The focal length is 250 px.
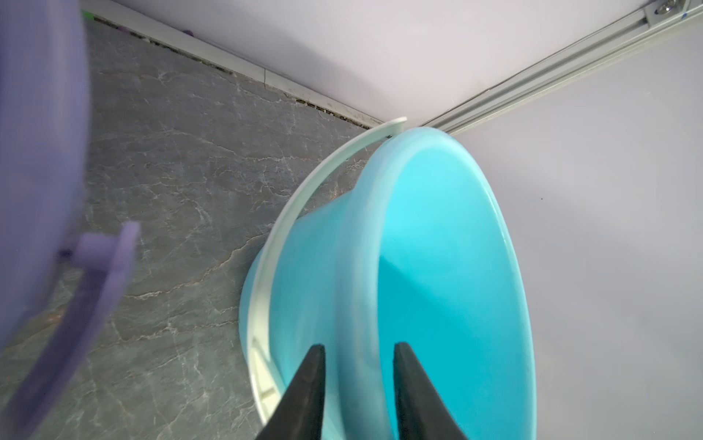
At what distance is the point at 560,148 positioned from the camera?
0.367 meters

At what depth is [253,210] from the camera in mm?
254

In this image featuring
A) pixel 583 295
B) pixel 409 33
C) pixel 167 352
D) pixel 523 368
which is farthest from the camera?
pixel 583 295

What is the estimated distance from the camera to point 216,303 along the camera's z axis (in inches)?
8.42

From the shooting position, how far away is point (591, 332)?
1.171 feet

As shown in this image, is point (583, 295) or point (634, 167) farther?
point (583, 295)

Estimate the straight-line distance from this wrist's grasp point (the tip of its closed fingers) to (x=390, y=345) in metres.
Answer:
0.133

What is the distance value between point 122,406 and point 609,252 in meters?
0.543

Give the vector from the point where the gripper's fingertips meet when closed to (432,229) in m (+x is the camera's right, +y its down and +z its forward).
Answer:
(0.062, -0.041, 0.098)

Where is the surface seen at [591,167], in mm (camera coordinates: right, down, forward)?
(335, -66, 346)

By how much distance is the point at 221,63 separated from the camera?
263 millimetres

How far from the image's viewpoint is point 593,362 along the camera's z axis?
356 mm

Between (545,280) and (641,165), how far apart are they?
0.606 ft

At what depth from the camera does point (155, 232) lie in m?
0.194

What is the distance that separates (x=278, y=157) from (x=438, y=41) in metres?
0.251

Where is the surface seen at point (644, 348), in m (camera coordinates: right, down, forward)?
(0.383, 0.162, 0.324)

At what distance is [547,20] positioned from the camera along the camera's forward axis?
31.5 cm

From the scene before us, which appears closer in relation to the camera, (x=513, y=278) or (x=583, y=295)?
(x=513, y=278)

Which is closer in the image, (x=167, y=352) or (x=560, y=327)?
(x=167, y=352)

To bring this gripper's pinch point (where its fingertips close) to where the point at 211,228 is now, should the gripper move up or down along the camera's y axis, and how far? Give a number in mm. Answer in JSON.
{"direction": "up", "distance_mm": 41}

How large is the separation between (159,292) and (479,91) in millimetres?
512

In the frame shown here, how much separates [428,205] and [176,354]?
217mm

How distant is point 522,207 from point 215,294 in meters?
0.448

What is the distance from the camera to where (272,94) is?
30.3 cm

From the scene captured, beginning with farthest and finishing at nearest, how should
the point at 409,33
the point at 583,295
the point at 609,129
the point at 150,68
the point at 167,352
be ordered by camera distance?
1. the point at 583,295
2. the point at 609,129
3. the point at 409,33
4. the point at 150,68
5. the point at 167,352

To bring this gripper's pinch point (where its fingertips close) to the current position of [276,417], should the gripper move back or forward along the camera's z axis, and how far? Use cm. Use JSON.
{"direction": "back", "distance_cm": 3.5}

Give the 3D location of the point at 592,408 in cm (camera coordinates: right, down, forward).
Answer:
(34.9, 26.1, 35.9)
